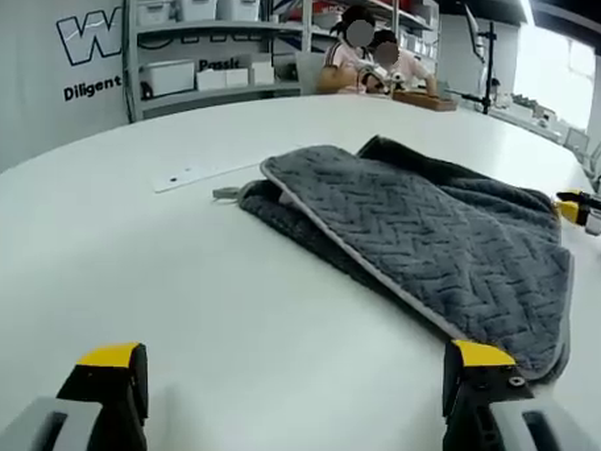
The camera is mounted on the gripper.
The distance from the camera to the grey quilted towel near 419,238 comes out to 21 cm.
By my estimate, the white table near 129,264 is 21 cm from the camera.
The nearer to the camera, of the white strip near 189,176 and pixel 322,197, is pixel 322,197.
Pixel 501,235 is at a depth of 21 cm.
The photo places pixel 320,365 at a depth of 14 cm.
The 3D distance between the white table near 129,264 and the grey quilted towel near 419,238 comes to 24 cm.
In this image, the depth of pixel 140,270 is roughly 20 cm.
Looking at pixel 467,170 and pixel 177,104, the camera sits closer to pixel 467,170.
